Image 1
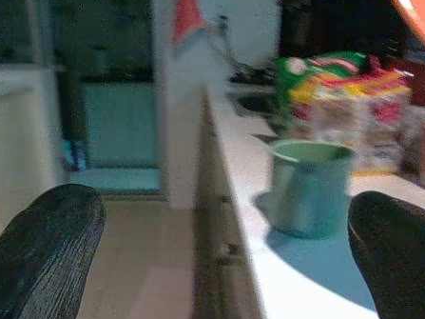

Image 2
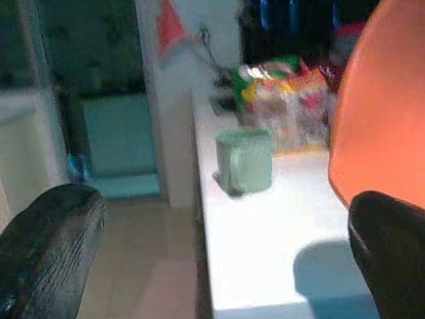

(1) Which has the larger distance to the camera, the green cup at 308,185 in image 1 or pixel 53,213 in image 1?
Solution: The green cup at 308,185 in image 1, I'd say.
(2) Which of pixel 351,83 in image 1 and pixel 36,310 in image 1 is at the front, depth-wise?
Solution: That's pixel 36,310 in image 1.
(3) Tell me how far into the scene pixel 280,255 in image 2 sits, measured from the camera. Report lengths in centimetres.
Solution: 37.5 centimeters.
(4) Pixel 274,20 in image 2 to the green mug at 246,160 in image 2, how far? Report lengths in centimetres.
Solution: About 43.0 centimeters apart.
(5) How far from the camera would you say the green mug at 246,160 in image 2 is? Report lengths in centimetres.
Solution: 51.3 centimeters or so.
